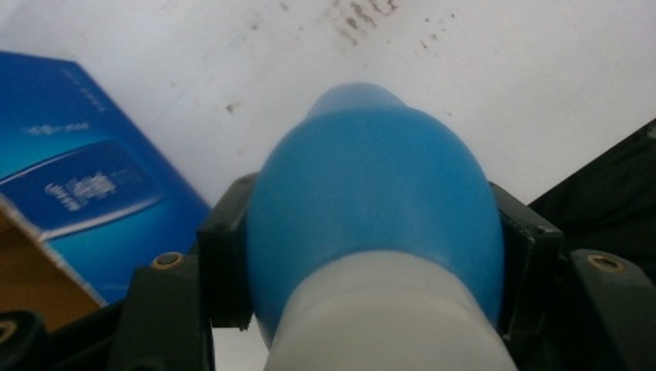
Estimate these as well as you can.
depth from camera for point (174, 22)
Maybe 30 cm.

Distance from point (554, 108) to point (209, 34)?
About 32 cm.

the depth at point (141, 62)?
I'd estimate 31 cm.

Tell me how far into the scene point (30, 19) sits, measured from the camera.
Estimated at 30 cm.

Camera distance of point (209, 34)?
That's 30 cm.

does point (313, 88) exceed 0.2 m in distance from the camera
Yes

